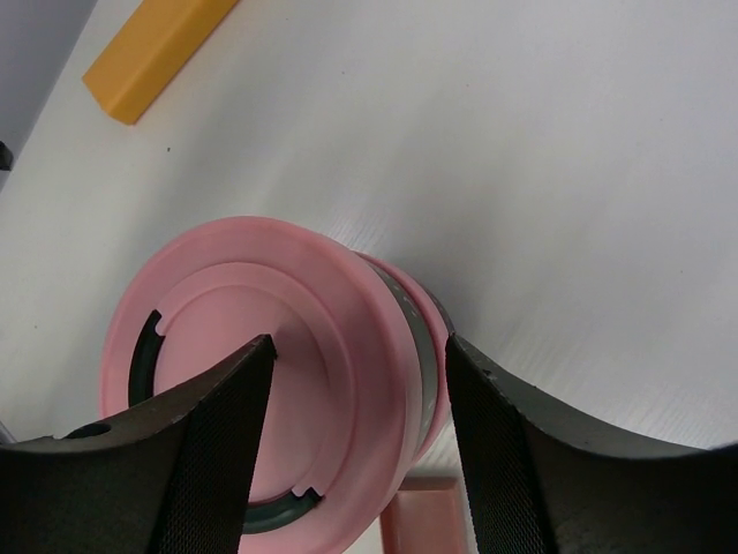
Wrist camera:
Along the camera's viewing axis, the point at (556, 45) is 268 millimetres out.
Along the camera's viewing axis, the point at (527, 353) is 259 millimetres out.
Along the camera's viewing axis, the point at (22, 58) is 434 millimetres out.
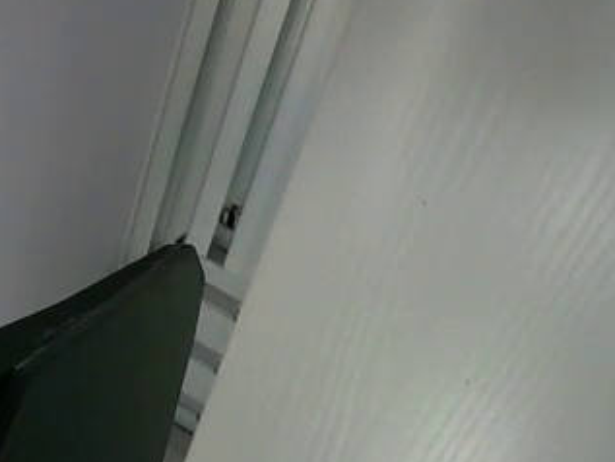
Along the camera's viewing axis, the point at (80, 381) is 106 millimetres out.
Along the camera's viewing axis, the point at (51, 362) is 98 millimetres out.
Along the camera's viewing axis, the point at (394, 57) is 217 millimetres out.
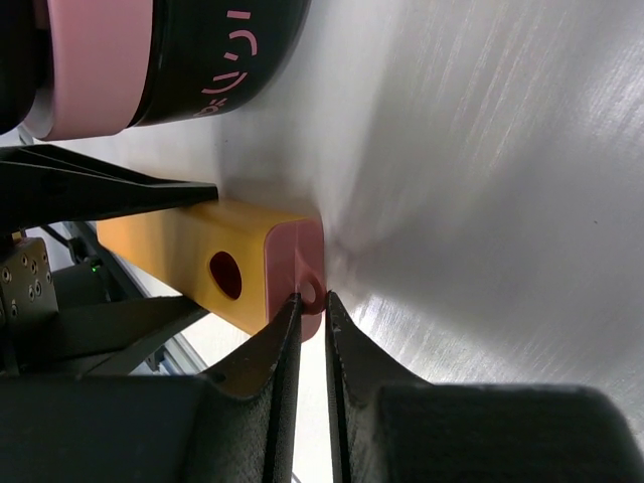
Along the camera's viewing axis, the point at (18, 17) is 80 millimetres out.
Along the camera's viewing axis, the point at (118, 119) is 116 millimetres out.
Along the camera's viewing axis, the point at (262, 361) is 84 millimetres out.
